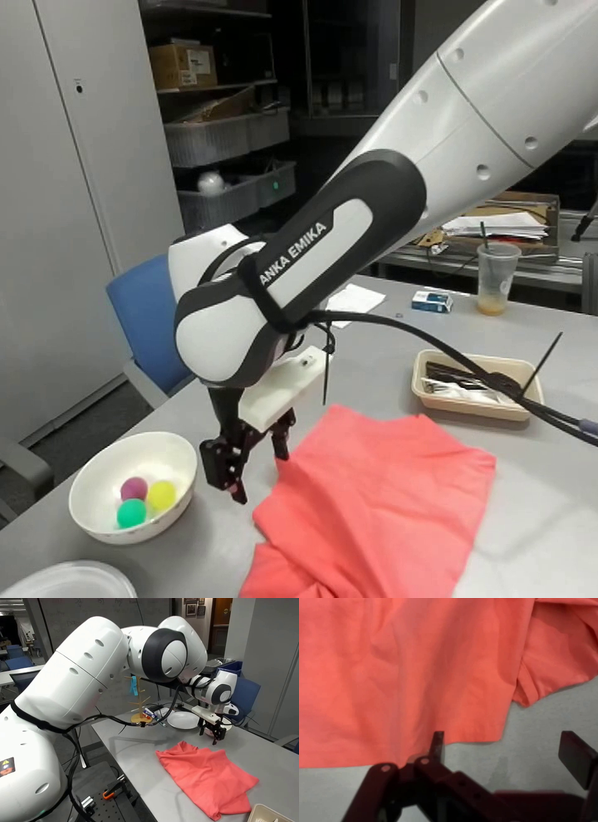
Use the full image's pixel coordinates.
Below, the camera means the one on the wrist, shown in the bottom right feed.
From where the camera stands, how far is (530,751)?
24.1cm

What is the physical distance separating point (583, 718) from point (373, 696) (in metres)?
0.21

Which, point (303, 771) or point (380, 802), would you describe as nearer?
point (380, 802)

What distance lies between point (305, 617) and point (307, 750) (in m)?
0.13

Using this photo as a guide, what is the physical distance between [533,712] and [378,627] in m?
0.17

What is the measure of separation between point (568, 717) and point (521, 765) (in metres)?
0.07

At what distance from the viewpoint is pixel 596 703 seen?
0.23 metres

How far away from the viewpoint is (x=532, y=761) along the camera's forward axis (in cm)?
24.3

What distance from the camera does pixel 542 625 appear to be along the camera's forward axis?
0.21 m

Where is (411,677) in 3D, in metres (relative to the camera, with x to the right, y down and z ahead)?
(-0.031, -0.027, 0.194)

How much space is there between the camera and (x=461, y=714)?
0.21 meters

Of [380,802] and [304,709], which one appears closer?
[380,802]

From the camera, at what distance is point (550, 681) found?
215mm

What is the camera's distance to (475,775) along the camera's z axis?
24.8cm

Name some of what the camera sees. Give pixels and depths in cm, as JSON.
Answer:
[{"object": "sweatshirt", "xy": [444, 670], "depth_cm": 19.7}]

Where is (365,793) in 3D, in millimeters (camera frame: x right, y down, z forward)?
(-34, 34, 95)

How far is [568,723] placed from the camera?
0.769 feet

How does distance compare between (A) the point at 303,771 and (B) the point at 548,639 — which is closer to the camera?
(B) the point at 548,639
